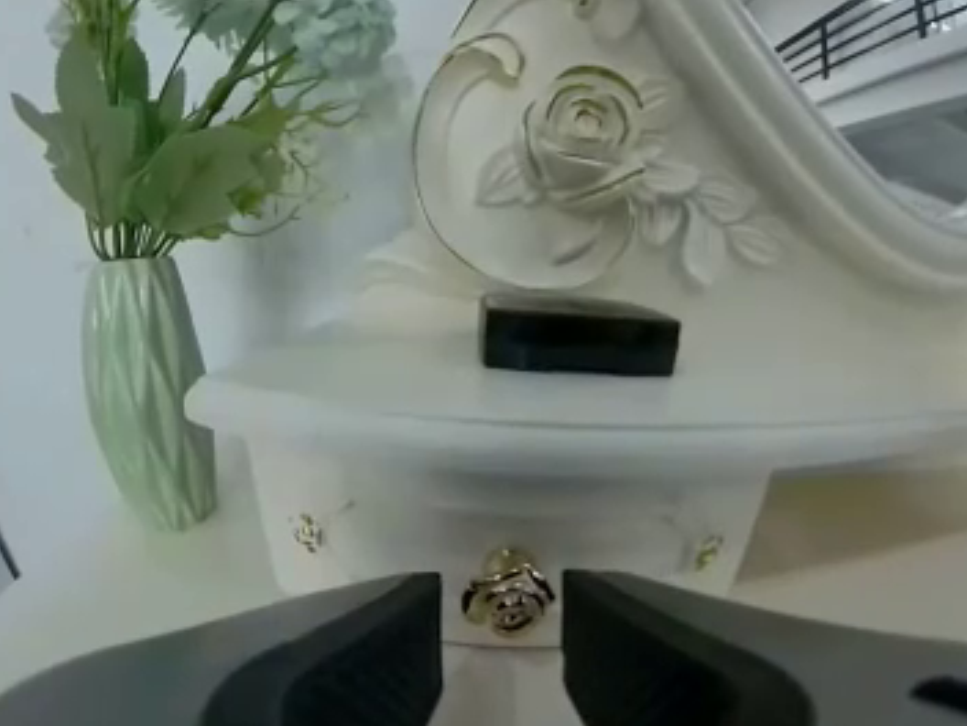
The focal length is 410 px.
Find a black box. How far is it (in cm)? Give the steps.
Position in the image: (583, 336)
Edges: (482, 336), (679, 336)
Apparent span = 679 - 482 = 197 px
Real span ~ 6.2 cm
Distance from the camera = focal length * real span / apparent span = 410 * 6.2 / 197 = 12.9 cm
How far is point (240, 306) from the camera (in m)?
0.243
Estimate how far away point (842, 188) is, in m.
0.182
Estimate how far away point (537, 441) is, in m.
0.090
